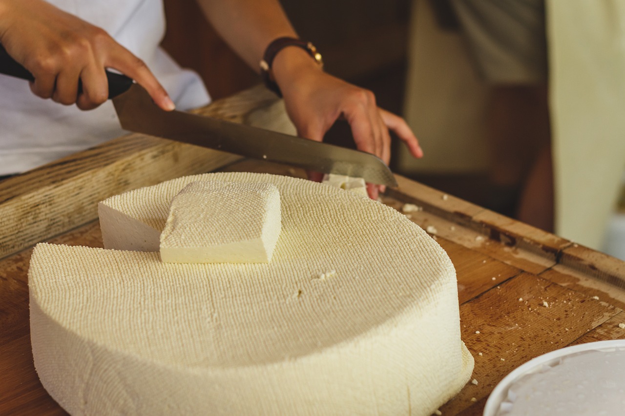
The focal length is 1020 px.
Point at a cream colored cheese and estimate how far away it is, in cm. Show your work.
Pixel: (254, 316)
Edges: (31, 320), (457, 310)
Apparent size = √((457 − 31)² + (320 − 310)²) = 426 px
Physical size ≈ 30.4 cm
Distance from the camera = focal length × physical size / apparent size = 1020 × 30.4 / 426 = 72.8 cm
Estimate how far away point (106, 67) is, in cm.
95.7
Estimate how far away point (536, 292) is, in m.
0.868
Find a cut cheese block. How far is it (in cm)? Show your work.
Pixel: (222, 223)
Edges: (161, 234), (279, 213)
Apparent size = √((279 − 161)² + (234 − 213)²) = 120 px
Physical size ≈ 9.1 cm
Distance from the camera = focal length × physical size / apparent size = 1020 × 9.1 / 120 = 77.3 cm
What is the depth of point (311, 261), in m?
0.778
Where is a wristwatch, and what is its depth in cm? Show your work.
Pixel: (277, 49)
Edges: (260, 74), (310, 42)
Apparent size = √((310 − 260)² + (74 − 42)²) = 59 px
Physical size ≈ 6.3 cm
Distance from the camera = focal length × physical size / apparent size = 1020 × 6.3 / 59 = 108.9 cm
